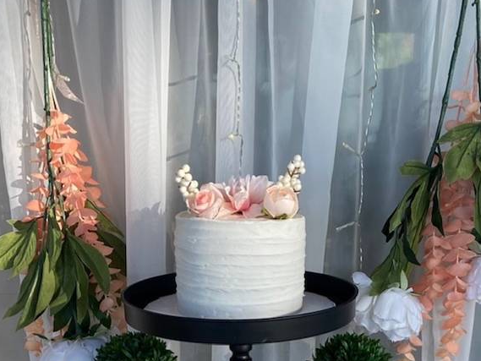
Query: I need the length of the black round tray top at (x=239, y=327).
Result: 247 mm
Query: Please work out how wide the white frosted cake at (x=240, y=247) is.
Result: 160 mm
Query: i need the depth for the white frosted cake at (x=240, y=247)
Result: 1139 mm
